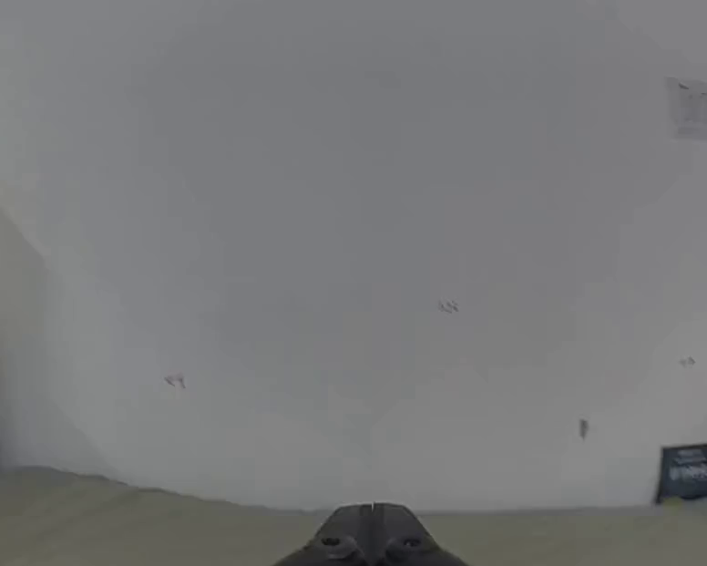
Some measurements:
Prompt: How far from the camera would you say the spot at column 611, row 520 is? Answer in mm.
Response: approx. 924 millimetres

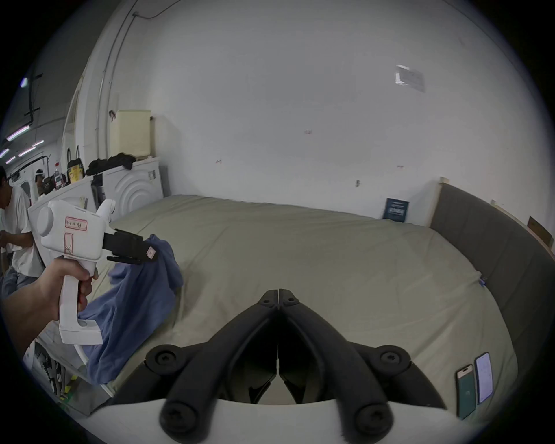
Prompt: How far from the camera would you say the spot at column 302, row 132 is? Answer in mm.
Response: approx. 910 millimetres

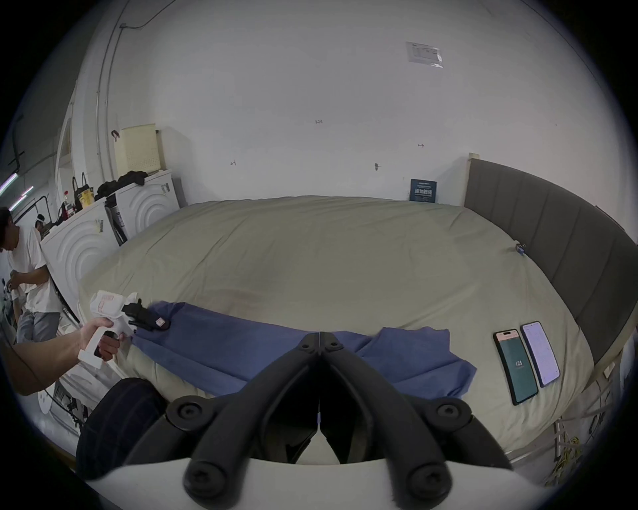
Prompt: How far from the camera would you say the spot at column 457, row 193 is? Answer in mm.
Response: approx. 988 millimetres

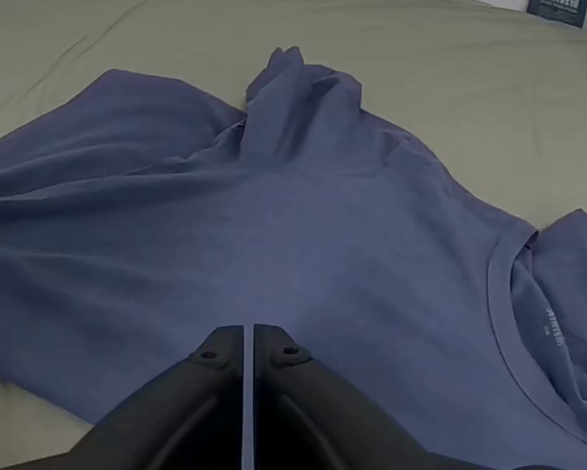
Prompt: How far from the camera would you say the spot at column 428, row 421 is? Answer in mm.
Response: approx. 231 millimetres

